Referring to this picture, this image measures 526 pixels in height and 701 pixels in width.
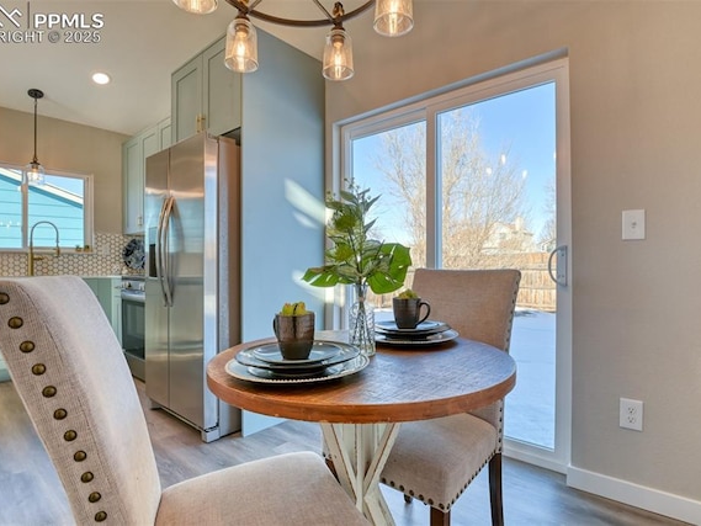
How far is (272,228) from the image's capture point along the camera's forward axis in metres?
2.50

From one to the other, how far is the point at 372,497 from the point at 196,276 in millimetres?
1671

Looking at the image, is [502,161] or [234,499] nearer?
[234,499]

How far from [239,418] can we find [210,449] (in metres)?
0.27

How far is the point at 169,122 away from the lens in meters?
3.65

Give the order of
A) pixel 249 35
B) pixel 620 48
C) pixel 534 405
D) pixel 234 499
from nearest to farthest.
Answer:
pixel 234 499
pixel 249 35
pixel 620 48
pixel 534 405

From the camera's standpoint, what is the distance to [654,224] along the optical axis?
62.5 inches

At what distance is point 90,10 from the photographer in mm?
2690

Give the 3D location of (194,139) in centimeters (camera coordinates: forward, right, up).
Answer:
(228, -97, 76)

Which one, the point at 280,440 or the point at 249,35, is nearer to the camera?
the point at 249,35

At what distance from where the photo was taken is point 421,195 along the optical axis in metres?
2.46

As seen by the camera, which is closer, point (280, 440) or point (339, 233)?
point (339, 233)

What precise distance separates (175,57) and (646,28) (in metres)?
3.24

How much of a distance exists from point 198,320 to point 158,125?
258 centimetres

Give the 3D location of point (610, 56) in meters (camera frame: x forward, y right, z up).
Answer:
(1.69, 1.16, 0.93)

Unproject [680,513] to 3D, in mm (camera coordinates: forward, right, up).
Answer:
(1520, 1329, -1007)

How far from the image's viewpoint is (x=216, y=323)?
227 centimetres

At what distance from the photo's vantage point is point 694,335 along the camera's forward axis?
1510 mm

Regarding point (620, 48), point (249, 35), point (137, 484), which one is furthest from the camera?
point (620, 48)

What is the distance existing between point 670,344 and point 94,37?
420 centimetres

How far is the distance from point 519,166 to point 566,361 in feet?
3.47

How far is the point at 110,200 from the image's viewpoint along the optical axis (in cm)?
426

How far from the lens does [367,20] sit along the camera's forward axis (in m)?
2.56
